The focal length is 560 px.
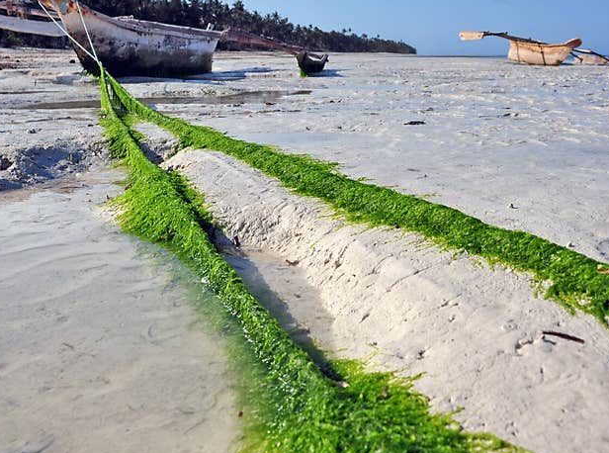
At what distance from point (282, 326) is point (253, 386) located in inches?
21.7

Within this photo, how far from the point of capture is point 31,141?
6.30m

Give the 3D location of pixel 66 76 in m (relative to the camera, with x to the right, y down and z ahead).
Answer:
(-7.39, -4.65, 17.11)

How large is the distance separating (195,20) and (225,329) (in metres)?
70.8

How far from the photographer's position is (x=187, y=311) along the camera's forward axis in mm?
2903

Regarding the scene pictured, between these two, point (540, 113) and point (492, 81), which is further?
point (492, 81)

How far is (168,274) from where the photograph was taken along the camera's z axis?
11.0ft

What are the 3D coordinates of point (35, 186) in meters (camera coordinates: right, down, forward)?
(-2.55, -0.38, 5.21)

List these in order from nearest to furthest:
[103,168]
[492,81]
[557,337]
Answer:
[557,337], [103,168], [492,81]

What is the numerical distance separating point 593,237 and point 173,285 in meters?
2.31

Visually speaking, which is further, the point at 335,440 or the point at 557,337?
the point at 557,337

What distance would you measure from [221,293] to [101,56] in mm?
16109

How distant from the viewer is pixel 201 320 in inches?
110

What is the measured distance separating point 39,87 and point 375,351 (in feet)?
47.7

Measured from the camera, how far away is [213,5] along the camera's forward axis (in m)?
73.7

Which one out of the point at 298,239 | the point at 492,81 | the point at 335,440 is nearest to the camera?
the point at 335,440

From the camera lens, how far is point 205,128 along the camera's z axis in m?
7.33

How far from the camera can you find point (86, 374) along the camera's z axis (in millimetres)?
2305

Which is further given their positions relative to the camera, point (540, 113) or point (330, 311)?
point (540, 113)

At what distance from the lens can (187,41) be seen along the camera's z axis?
18.7 m

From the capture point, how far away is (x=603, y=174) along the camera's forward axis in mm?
4589

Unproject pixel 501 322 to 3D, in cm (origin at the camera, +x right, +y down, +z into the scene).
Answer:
(78, 38, 228)

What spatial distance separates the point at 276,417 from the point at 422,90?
46.0 feet
